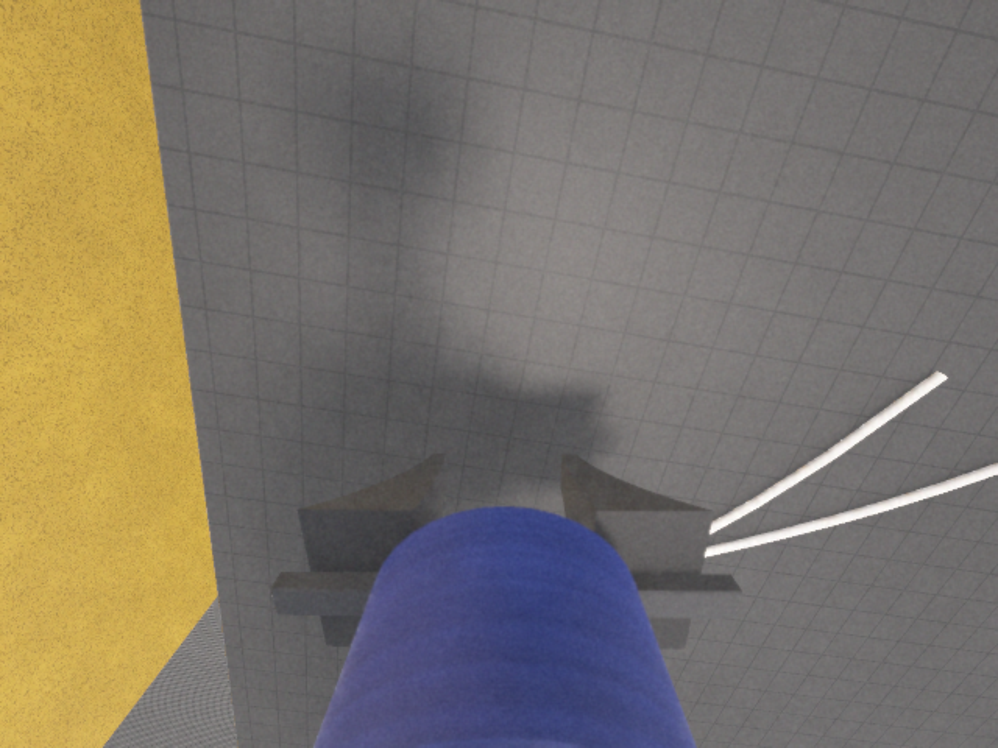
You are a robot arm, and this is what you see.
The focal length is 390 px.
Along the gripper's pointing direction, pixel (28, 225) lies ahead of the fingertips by 15.9 centimeters.
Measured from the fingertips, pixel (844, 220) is 14.7 centimeters away.
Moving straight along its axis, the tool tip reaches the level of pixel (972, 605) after 2.1 centimeters.
